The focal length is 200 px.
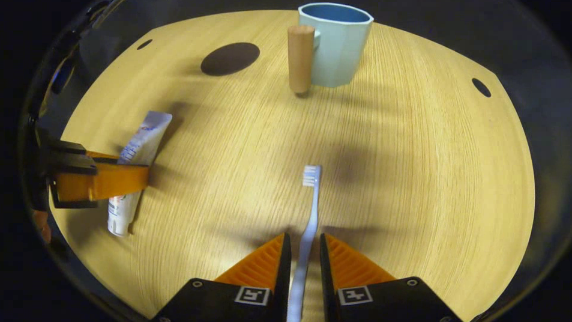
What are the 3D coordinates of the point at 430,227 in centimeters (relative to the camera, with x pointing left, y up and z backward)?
(-16.3, -9.0, -16.3)

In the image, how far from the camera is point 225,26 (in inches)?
13.57

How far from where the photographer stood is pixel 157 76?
304mm

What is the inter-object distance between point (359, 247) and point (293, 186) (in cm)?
10.0

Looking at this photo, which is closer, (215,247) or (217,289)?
(217,289)

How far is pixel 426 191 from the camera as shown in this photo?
179mm

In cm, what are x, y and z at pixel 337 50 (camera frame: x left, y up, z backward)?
(-5.2, 13.2, -16.8)

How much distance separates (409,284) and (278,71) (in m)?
0.307

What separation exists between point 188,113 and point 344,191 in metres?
0.238

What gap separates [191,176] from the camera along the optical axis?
209mm

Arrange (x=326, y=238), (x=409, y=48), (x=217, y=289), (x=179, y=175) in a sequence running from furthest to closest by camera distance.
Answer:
1. (x=409, y=48)
2. (x=179, y=175)
3. (x=326, y=238)
4. (x=217, y=289)

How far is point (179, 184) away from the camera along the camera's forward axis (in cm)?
20.8

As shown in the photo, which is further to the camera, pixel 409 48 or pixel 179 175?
pixel 409 48

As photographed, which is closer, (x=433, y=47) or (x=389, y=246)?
(x=389, y=246)

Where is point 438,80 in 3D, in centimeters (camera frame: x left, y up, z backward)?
(-27.1, 16.4, -23.6)

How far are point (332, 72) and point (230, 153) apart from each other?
0.162 meters

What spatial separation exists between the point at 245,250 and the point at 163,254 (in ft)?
0.382

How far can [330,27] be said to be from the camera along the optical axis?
13.9 centimetres

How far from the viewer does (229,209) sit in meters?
0.194

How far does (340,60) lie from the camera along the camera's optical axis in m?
0.182

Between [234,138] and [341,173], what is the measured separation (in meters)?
0.131

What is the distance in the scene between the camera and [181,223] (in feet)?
0.627

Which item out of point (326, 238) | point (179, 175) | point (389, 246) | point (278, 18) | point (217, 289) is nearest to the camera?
point (217, 289)
